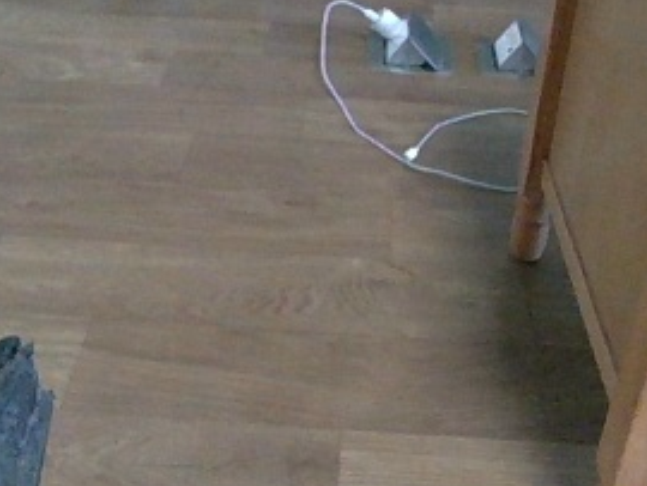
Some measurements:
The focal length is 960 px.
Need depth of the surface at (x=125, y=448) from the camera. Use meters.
0.810

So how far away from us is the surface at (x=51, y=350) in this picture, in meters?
0.905

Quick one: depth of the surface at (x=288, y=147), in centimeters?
121.0

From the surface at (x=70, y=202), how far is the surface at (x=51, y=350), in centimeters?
24.8

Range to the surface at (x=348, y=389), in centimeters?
87.1

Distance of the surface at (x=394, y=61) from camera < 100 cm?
No.

